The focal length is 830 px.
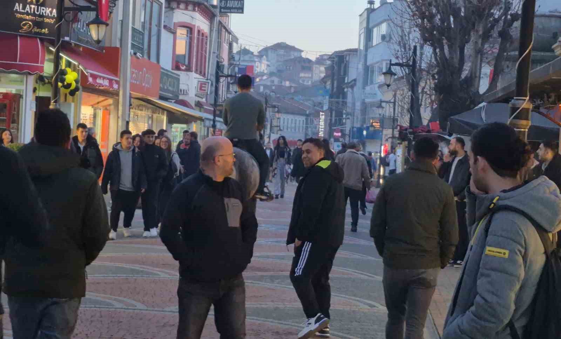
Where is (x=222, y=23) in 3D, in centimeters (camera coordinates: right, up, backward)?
(-412, 1032, -5884)

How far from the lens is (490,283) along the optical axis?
3395mm

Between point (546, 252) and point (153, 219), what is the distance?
12.8m

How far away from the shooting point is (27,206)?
372 cm

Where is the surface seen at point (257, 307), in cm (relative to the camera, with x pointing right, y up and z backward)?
(-26, -154, -933)

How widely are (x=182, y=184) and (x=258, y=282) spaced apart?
18.9 ft

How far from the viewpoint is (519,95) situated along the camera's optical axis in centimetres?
780

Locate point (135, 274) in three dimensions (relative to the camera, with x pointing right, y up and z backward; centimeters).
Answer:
(-194, -141, -1118)

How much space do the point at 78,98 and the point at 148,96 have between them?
289 inches

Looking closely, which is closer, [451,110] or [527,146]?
[527,146]

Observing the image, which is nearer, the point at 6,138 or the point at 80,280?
the point at 80,280

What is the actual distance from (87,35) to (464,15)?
10.8 m

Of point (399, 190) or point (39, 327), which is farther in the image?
point (399, 190)

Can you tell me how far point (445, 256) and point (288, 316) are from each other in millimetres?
2755

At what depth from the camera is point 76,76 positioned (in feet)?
59.3

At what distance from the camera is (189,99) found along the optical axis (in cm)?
4516

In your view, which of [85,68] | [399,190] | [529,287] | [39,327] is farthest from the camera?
[85,68]

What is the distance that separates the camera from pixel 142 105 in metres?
32.8

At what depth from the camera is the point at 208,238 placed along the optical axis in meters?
5.29

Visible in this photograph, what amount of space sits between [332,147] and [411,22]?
50.0 meters

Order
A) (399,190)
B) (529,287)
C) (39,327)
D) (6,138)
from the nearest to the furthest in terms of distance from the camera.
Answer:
(529,287)
(39,327)
(399,190)
(6,138)

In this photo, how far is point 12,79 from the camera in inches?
781

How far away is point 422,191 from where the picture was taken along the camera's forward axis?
258 inches
